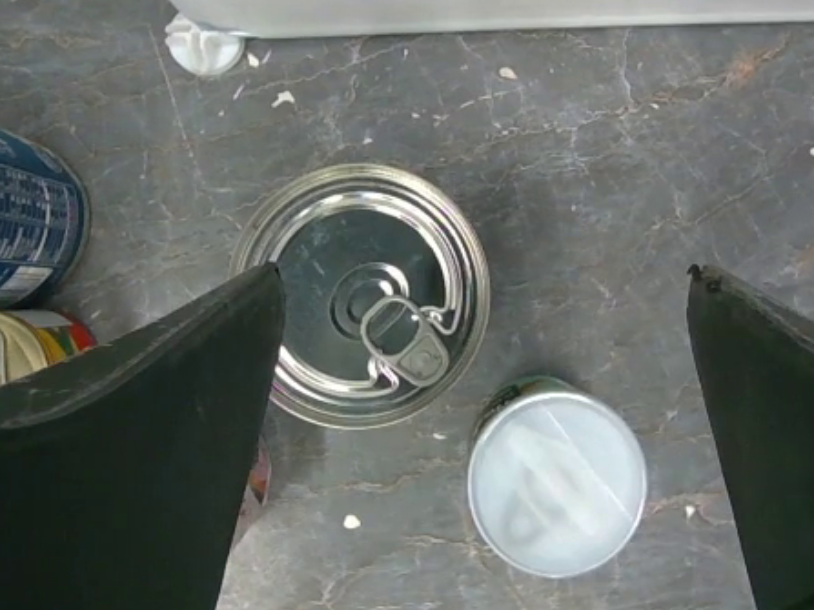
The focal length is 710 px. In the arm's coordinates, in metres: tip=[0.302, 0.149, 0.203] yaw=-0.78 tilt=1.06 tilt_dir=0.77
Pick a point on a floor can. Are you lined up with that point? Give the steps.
Floor can: at (0, 217)
Going straight down, the gripper lands at: (477, 306)
Error right in the picture ≈ -0.183 m
Error up in the picture ≈ 0.036 m
Picture right, in the arm's axes = (cos(yaw), sin(yaw)) = (cos(-0.78), sin(-0.78)) = (0.711, -0.703)
Picture up, in the arm's axes = (-sin(yaw), cos(yaw)) = (0.703, 0.711)
Move = error right × picture right + error up × picture up = -0.183 × (0.711, -0.703) + 0.036 × (0.703, 0.711) = (-0.105, 0.154) m
Target = tip + move = (0.302, 0.149) + (-0.105, 0.154) = (0.197, 0.303) m
Length of the move = √((-0.105)² + 0.154²) = 0.186 m
Lined up (within 0.02 m)? 0.186 ≥ 0.02, so no
